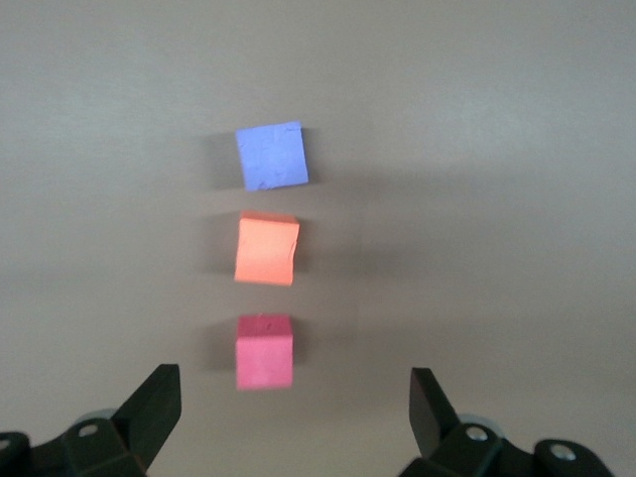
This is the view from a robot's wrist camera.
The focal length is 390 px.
Question: Give me the direct distance from the spot at pixel x=449, y=366 to the spot at pixel x=183, y=63.
A. 4.5 inches
B. 2.2 inches
C. 19.5 inches
D. 9.4 inches
Answer: C.

Question: What is the direct line distance between the spot at pixel x=302, y=325 and the spot at pixel x=196, y=405?
A. 3.3 inches
B. 6.6 inches
Answer: B.

Question: Range to the spot at pixel x=196, y=405?
A. 8.3 inches
B. 19.2 inches
C. 12.6 inches
Answer: B.

Question: For this image, determine the depth of the spot at pixel x=369, y=466.
A. 14.6 inches
B. 47.5 inches
C. 21.6 inches
D. 32.0 inches
Answer: C.

